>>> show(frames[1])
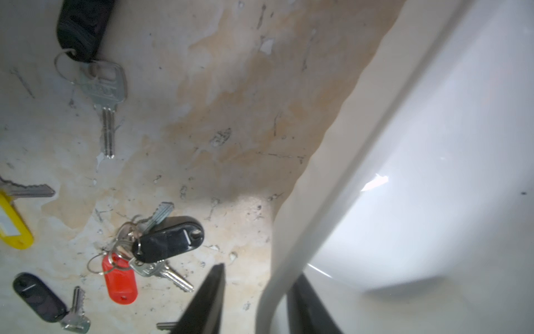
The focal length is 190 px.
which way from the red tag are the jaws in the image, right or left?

Right

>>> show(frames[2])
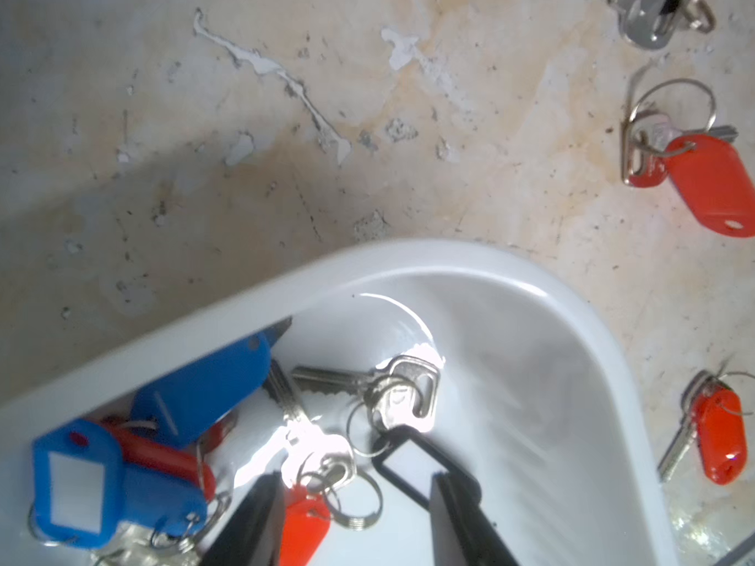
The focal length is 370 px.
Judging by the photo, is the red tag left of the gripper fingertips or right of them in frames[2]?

Right

